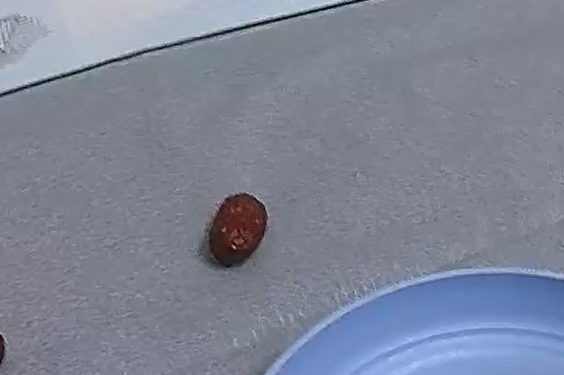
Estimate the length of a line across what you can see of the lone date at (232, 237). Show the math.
Actual span ≈ 3.4 cm
Endpoints: (219, 266), (253, 197)
Apparent span = √((253 − 219)² + (266 − 197)²) = 77 px
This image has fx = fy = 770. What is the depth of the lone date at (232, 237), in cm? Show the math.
Depth = focal length × actual span ÷ apparent span = 770 × 3.4 ÷ 77 = 34.0 cm
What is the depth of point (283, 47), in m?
0.431
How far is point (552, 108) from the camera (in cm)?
39.5
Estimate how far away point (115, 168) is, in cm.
36.1
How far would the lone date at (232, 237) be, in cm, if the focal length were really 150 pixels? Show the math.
Depth = focal length × actual span ÷ apparent span = 150 × 3.4 ÷ 77 = 6.6 cm
